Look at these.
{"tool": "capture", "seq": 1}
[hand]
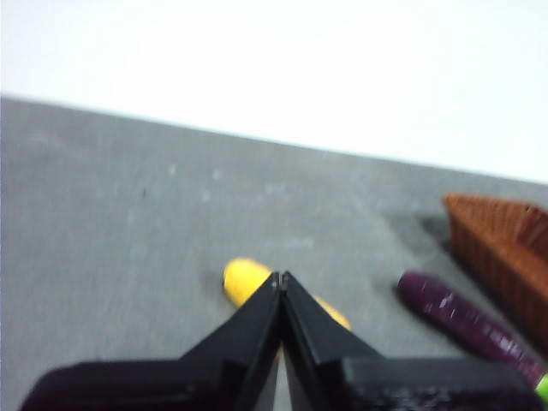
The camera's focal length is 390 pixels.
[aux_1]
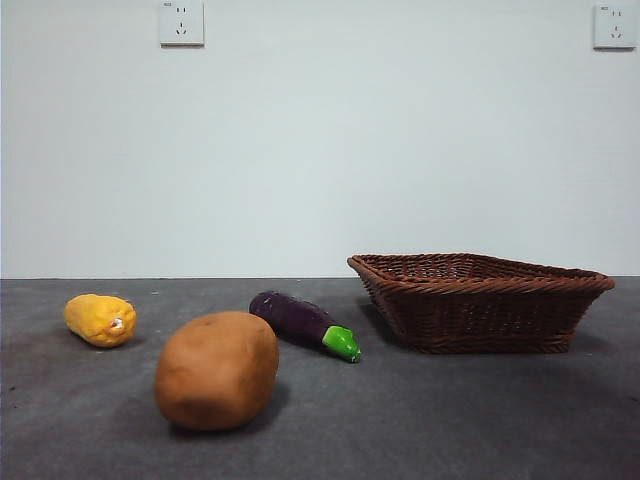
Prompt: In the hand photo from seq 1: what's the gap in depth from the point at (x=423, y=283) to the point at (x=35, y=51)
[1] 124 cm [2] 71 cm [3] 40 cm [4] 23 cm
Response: [4]

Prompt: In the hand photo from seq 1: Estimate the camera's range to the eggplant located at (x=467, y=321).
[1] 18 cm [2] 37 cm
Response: [2]

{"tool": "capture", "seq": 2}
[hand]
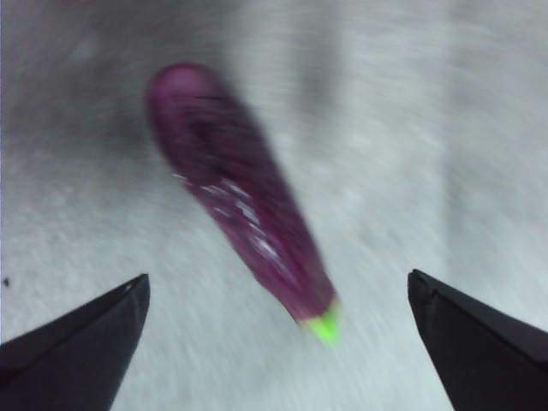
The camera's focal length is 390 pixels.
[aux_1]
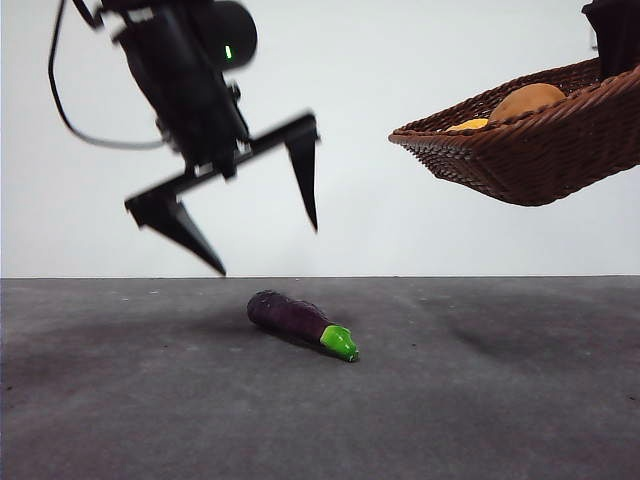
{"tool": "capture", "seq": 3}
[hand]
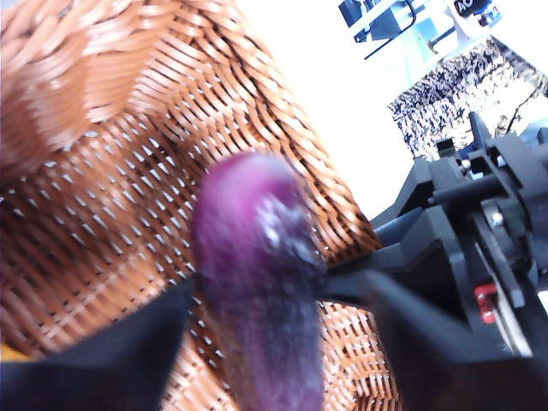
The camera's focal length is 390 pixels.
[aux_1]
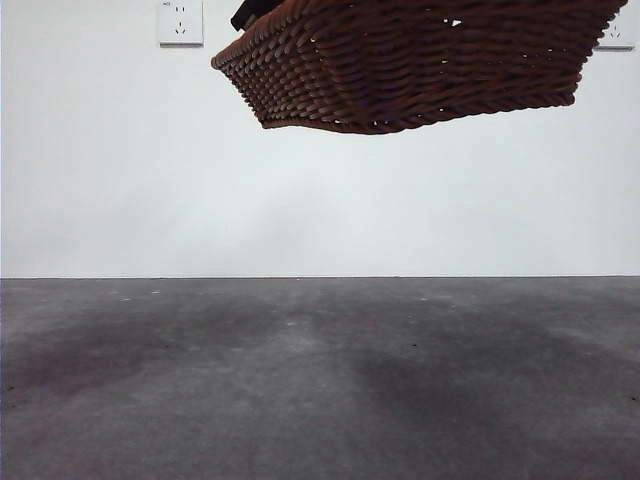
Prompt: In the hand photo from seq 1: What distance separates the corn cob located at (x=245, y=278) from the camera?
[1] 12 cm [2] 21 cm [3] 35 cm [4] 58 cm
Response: [3]

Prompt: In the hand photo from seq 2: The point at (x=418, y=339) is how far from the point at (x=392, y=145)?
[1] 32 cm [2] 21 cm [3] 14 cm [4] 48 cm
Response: [3]

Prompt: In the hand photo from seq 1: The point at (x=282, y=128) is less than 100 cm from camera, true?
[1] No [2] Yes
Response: [2]

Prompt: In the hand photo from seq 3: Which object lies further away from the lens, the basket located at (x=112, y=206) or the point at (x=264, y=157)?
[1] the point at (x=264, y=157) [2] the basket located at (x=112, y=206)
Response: [2]

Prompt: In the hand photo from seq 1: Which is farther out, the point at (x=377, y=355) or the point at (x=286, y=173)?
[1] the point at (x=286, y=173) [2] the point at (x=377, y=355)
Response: [1]

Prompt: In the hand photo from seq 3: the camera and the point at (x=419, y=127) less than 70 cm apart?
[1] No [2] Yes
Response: [1]

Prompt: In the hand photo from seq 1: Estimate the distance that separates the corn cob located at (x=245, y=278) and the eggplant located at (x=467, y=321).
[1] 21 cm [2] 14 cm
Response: [1]

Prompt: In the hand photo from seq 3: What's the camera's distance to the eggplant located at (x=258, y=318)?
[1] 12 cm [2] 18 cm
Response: [1]

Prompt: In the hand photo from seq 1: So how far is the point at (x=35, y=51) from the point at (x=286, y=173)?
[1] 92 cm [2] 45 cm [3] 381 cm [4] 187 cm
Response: [2]

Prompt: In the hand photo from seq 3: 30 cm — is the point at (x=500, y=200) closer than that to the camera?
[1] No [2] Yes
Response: [2]

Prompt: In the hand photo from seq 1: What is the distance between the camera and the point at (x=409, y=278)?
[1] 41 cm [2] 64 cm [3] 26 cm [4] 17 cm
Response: [1]

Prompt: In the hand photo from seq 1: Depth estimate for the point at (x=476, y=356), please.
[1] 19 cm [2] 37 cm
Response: [2]

